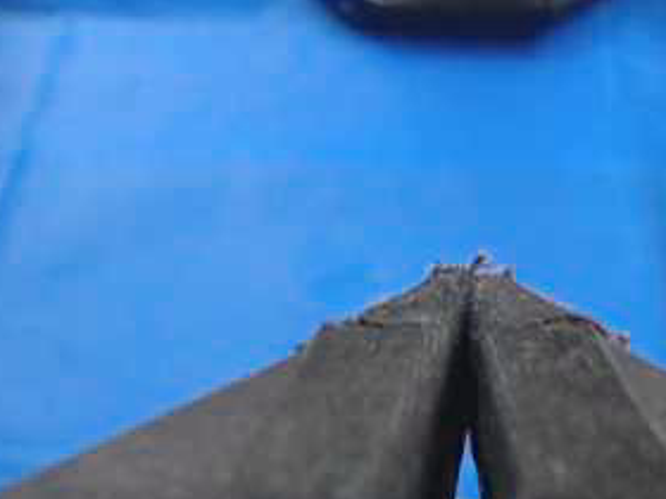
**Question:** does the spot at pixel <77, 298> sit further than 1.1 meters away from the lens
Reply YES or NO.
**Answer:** NO

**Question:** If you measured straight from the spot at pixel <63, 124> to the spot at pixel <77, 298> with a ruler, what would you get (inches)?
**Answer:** 5.9 inches

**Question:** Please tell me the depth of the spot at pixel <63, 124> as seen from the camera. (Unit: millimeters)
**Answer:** 754 millimeters

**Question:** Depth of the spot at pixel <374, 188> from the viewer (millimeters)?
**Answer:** 698 millimeters

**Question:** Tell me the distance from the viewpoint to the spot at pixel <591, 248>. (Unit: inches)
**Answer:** 25.7 inches

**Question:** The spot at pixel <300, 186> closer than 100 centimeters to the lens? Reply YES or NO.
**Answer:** YES

